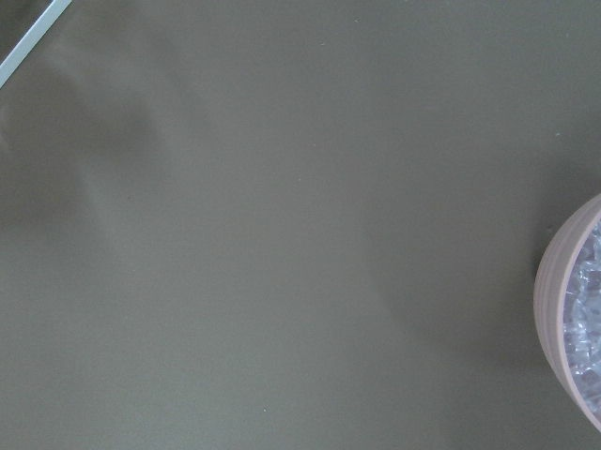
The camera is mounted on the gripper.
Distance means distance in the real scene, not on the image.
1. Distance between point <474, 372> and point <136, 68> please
Looks like 36.9 cm.
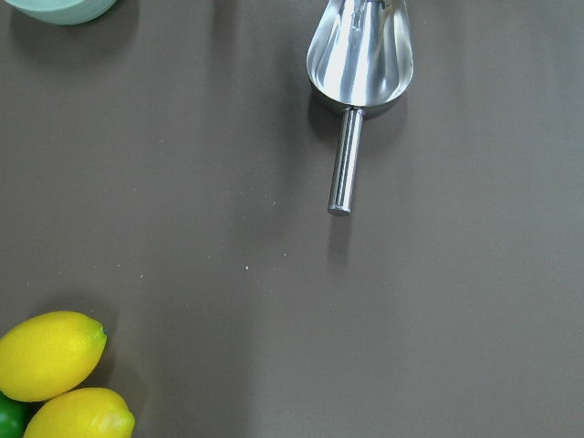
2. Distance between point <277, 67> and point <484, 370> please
Looks like 34.3 cm.
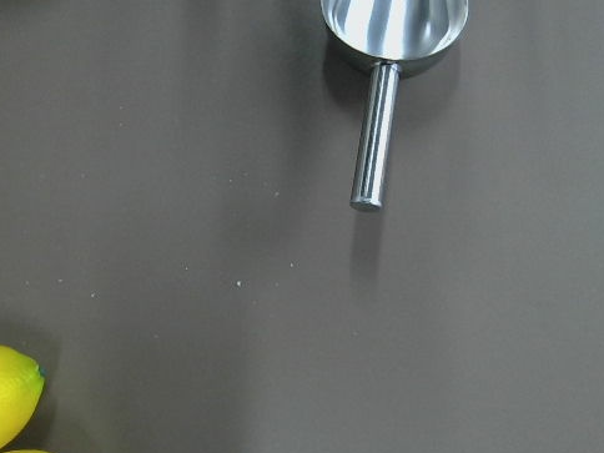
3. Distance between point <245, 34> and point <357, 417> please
Looks like 27.5 cm.
